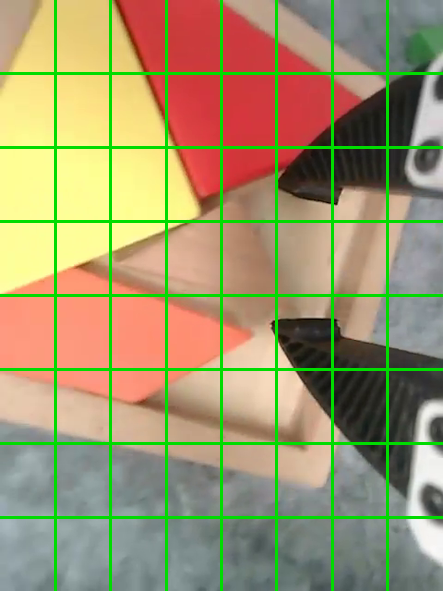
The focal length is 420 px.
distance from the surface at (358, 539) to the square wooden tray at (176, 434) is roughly 2.9 in
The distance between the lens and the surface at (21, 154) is 3.7 in.
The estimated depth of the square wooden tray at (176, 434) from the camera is 4.4 in.
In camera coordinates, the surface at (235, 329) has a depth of 4.6 in.
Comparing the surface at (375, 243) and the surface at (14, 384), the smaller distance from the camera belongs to the surface at (14, 384).
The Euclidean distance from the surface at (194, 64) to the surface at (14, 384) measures 3.5 in.
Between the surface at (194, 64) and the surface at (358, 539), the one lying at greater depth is the surface at (358, 539).
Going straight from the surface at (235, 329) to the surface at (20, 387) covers 2.2 in.
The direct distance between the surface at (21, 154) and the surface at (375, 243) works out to 3.8 in.
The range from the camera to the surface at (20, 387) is 4.0 in.
